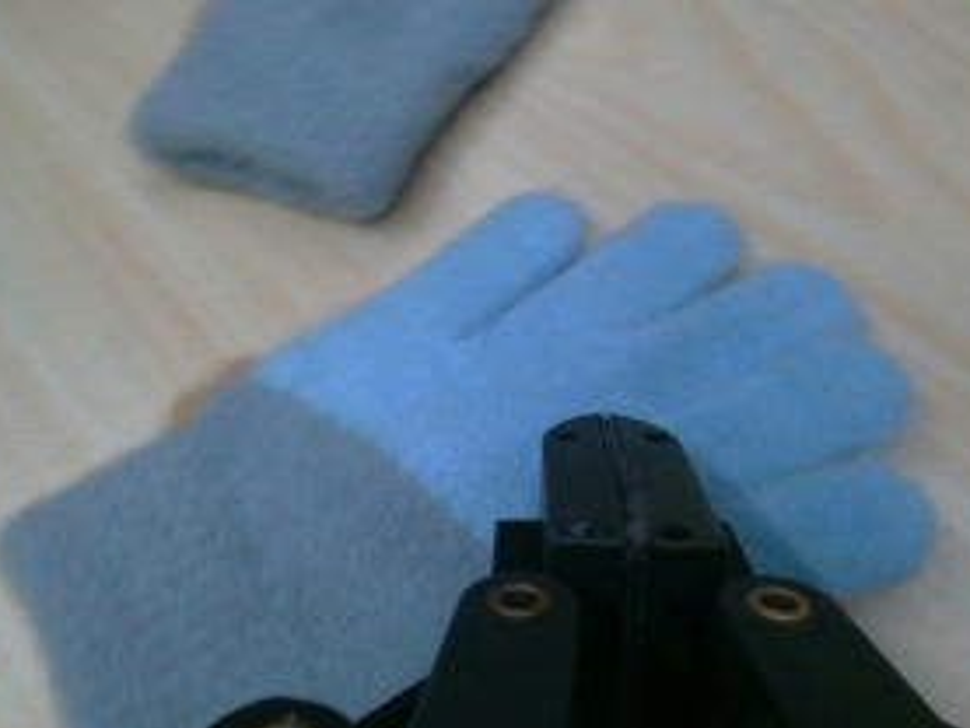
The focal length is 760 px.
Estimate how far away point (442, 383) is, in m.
0.114
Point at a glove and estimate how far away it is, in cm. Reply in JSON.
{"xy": [246, 568], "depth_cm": 10.1}
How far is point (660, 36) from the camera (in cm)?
15.8
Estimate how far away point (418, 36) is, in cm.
14.8
